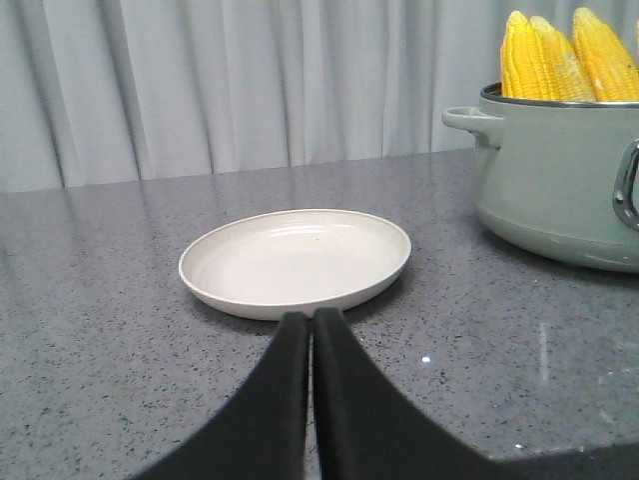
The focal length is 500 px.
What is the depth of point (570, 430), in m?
0.250
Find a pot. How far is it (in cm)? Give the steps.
Position in the image: (553, 185)
Opposite edges: (533, 251), (552, 101)
Size in pixels = √((552 − 533)² + (251 − 101)²) = 151 px
Physical size ≈ 11.8 cm
Depth = focal length × physical size / size in pixels = 500 × 11.8 / 151 = 39.1 cm
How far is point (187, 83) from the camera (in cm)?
78.6
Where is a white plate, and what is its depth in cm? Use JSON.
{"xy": [261, 267], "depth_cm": 44.5}
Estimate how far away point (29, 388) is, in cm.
32.0
